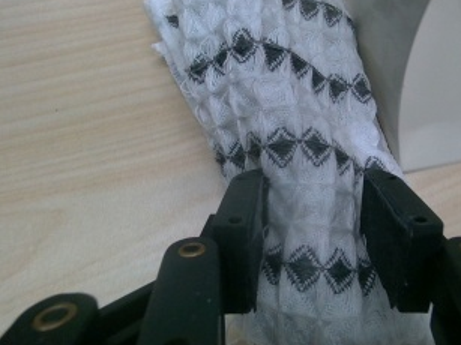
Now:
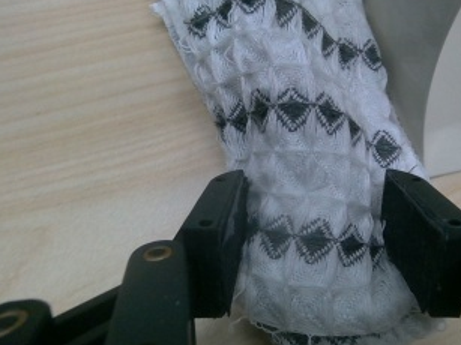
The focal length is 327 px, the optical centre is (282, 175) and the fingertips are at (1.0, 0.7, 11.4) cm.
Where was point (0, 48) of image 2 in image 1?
[25, 52]
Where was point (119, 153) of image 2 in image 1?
[127, 146]
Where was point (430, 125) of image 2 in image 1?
[405, 124]
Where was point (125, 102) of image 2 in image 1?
[133, 101]
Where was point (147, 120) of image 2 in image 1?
[153, 117]
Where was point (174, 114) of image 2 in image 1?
[176, 112]
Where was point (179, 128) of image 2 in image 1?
[180, 124]
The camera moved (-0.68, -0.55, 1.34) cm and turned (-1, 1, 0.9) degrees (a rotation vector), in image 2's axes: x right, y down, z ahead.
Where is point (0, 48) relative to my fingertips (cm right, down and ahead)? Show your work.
In image 1: (25, 52)
Lens distortion: small, but the point shifts too little to triangulate reliably
Estimated depth ~ 13.1 cm
Right of the camera ~ -11.4 cm
Down from the camera ~ -5.2 cm
From the fingertips = (right, down, depth) - fingertips = (-11.4, -5.2, 13.1) - (1.0, 0.7, 11.4) = (-12.4, -5.9, 1.7) cm
Between the fingers? no
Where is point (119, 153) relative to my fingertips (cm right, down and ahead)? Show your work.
In image 1: (127, 146)
Lens distortion: small
Corrected for the turn = (127, 146) rotated by (1, -1, -0.9) degrees = (119, 142)
Shift in y = 142 - 153 = -11 px
Pixels from centre = 142 - 175 = -33 px
Depth = (focal length * move down - pixels from centre * move ahead) / shift = (327 * (-0.55) - (-33) * 1.34) / (-11) = (-179.85 - (-44.22)) / (-11) = -135.63 / (-11) = 12.3 cm
Right of the camera = (x - centre x) * depth / focal length = (119 - 282) * 12.3 / 327 = -6.1 cm
Down from the camera = (y - centre y) * depth / focal length = (153 - 175) * 12.3 / 327 = -0.8 cm
From the fingertips = (right, down, depth) - fingertips = (-6.1, -0.8, 12.3) - (1.0, 0.7, 11.4) = (-7.1, -1.5, 0.9) cm
Between the fingers? no
